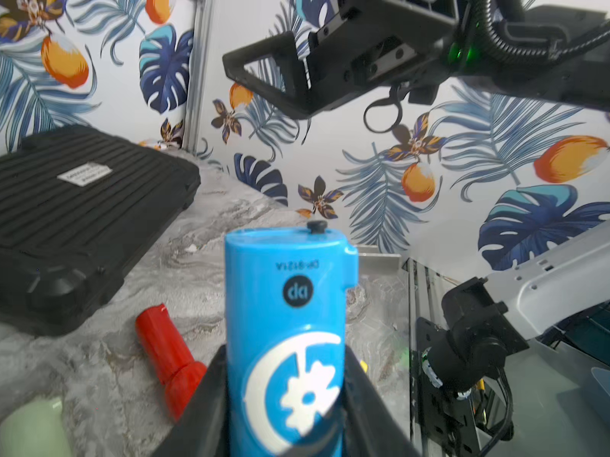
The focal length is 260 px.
distance the surface at (464, 310) to the small black nub at (316, 226) = 35.1 cm
the surface at (5, 360) to the blue flashlight at (285, 316) straight line = 34.6 cm
the blue flashlight at (285, 316) camera distance = 6.5 cm
distance from the surface at (141, 305) to the surface at (559, 151) = 76.3 cm
the small black nub at (316, 226) range from camera = 8.4 cm
